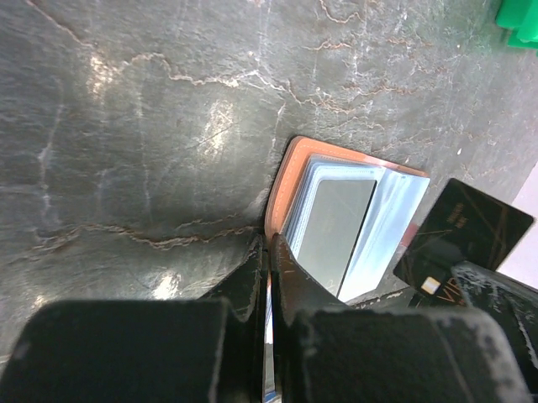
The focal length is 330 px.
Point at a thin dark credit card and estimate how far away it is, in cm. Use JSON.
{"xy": [472, 227], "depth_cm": 22.2}
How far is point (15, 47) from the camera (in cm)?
6.8
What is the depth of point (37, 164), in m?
0.079
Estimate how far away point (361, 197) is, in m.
0.184
